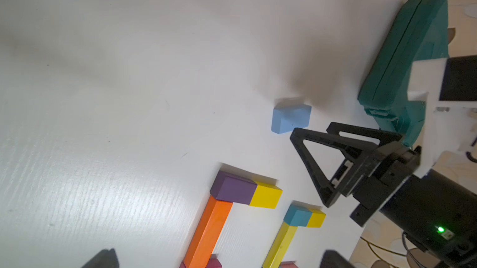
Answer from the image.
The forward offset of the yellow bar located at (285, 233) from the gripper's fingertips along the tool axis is 7.6 in.
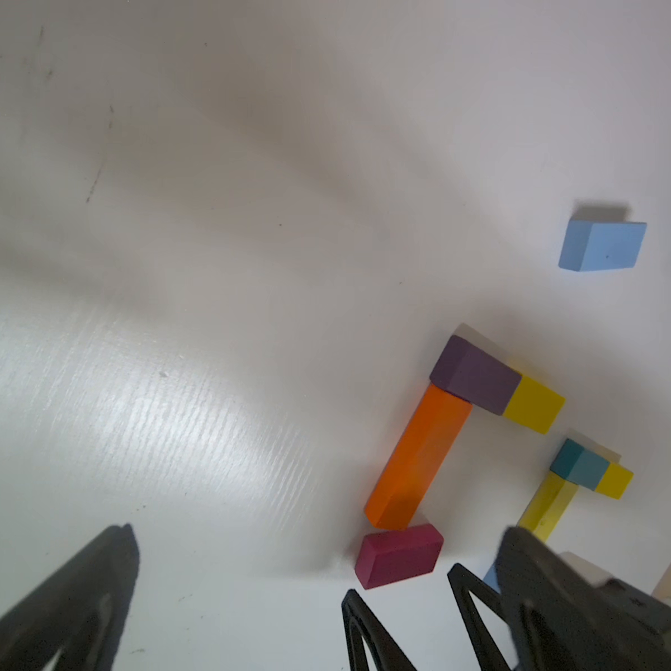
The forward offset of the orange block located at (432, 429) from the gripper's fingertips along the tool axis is 4.4 in.
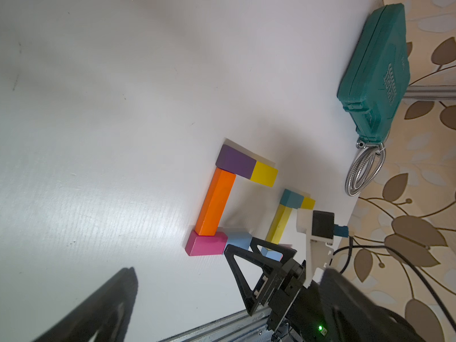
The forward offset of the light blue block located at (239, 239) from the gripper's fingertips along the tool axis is 7.1 in.
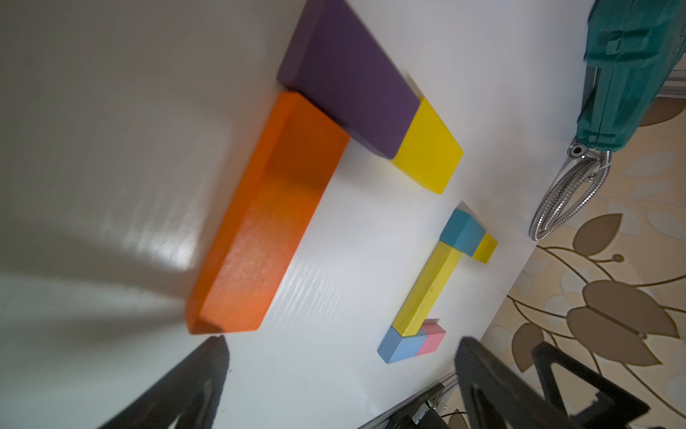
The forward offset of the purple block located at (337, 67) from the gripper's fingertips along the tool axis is 1.3 in.
